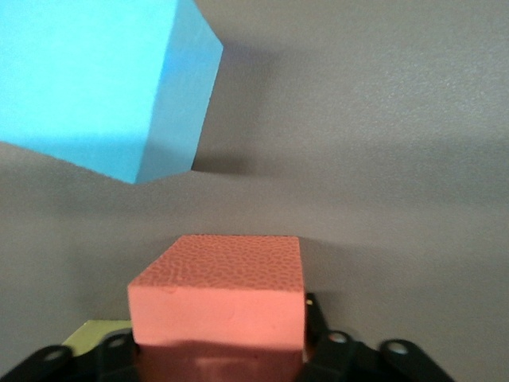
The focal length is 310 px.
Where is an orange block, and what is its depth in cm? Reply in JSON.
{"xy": [216, 306], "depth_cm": 10.1}
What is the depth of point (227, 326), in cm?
10.2
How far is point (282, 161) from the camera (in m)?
0.150
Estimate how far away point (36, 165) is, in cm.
16.4
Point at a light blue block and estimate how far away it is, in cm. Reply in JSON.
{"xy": [106, 79], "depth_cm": 9.1}
